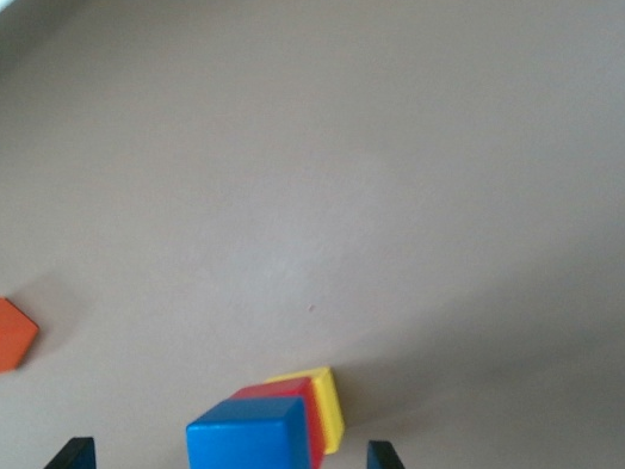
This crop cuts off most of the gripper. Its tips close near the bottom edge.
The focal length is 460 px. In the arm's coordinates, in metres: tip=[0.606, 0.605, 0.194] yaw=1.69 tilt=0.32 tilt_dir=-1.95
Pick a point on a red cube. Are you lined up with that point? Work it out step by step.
Red cube: at (292, 390)
Spot straight below the gripper: (266, 424)
Error right in the picture ≈ -0.003 m
Error up in the picture ≈ 0.002 m
Picture right, in the arm's axes = (cos(yaw), sin(yaw)) = (cos(1.69), sin(1.69)) = (-0.119, 0.993)
Picture up, in the arm's axes = (-sin(yaw), cos(yaw)) = (-0.993, -0.119)
Move = error right × picture right + error up × picture up = -0.003 × (-0.119, 0.993) + 0.002 × (-0.993, -0.119) = (-0.002, -0.003) m
Target = tip + move = (0.606, 0.605) + (-0.002, -0.003) = (0.604, 0.602) m
Length of the move = √((-0.002)² + (-0.003)²) = 0.004 m
Lined up (within 0.02 m)? 0.004 < 0.02, so yes
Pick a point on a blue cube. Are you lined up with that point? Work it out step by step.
Blue cube: at (246, 460)
Spot straight below the gripper: (266, 424)
Error right in the picture ≈ -0.009 m
Error up in the picture ≈ -0.016 m
Picture right, in the arm's axes = (cos(yaw), sin(yaw)) = (cos(1.69), sin(1.69)) = (-0.119, 0.993)
Picture up, in the arm's axes = (-sin(yaw), cos(yaw)) = (-0.993, -0.119)
Move = error right × picture right + error up × picture up = -0.009 × (-0.119, 0.993) + (-0.016) × (-0.993, -0.119) = (0.017, -0.007) m
Target = tip + move = (0.606, 0.605) + (0.017, -0.007) = (0.623, 0.598) m
Length of the move = √(0.017² + (-0.007)²) = 0.018 m
Lined up (within 0.02 m)? 0.018 < 0.02, so yes
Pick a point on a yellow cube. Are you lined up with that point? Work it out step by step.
Yellow cube: at (327, 402)
Spot straight below the gripper: (266, 424)
Error right in the picture ≈ 0.011 m
Error up in the picture ≈ -0.012 m (measured parallel to the ground, though from here the point appears above the landing spot)
Picture right, in the arm's axes = (cos(yaw), sin(yaw)) = (cos(1.69), sin(1.69)) = (-0.119, 0.993)
Picture up, in the arm's axes = (-sin(yaw), cos(yaw)) = (-0.993, -0.119)
Move = error right × picture right + error up × picture up = 0.011 × (-0.119, 0.993) + (-0.012) × (-0.993, -0.119) = (0.011, 0.012) m
Target = tip + move = (0.606, 0.605) + (0.011, 0.012) = (0.617, 0.617) m
Length of the move = √(0.011² + 0.012²) = 0.016 m
Lined up (within 0.02 m)? 0.016 < 0.02, so yes
